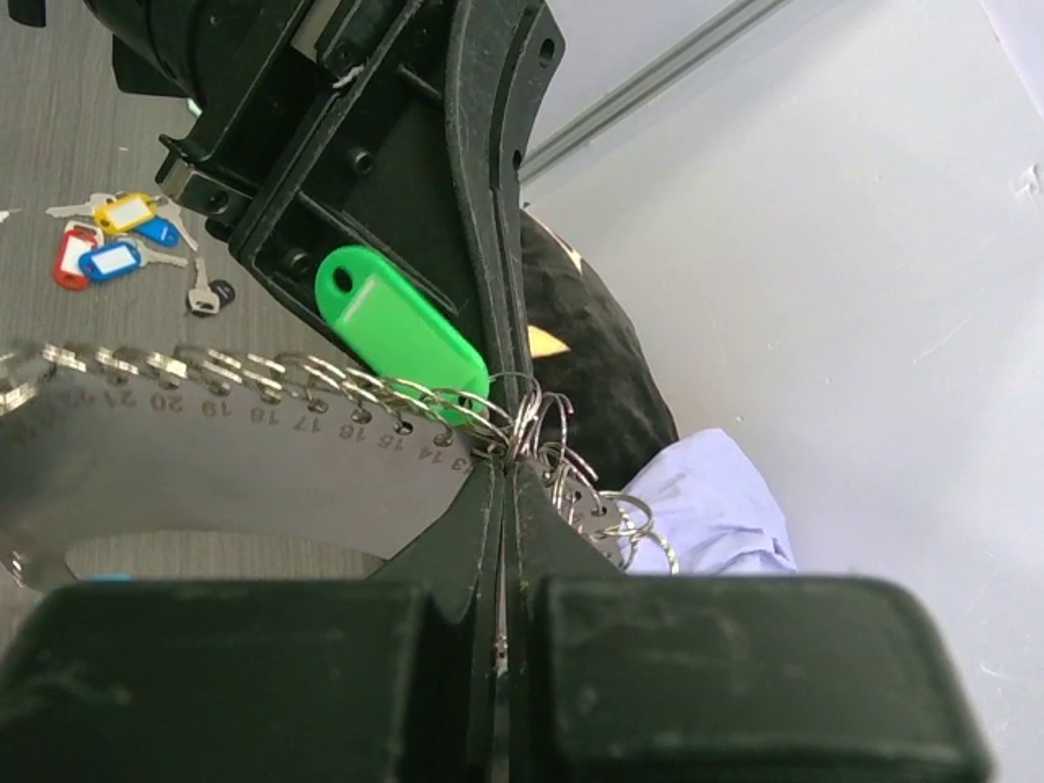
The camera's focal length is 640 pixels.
Question: Verify: width of the green plastic tag at (367, 302) > 0.3 inches?
Answer: Yes

Question: Longest visible extent of the green plastic tag at (367, 302)?
Answer: around 1.7 inches

Question: Can you tell how far the green plastic tag at (367, 302) is from the camera?
Answer: Maybe 5.9 inches.

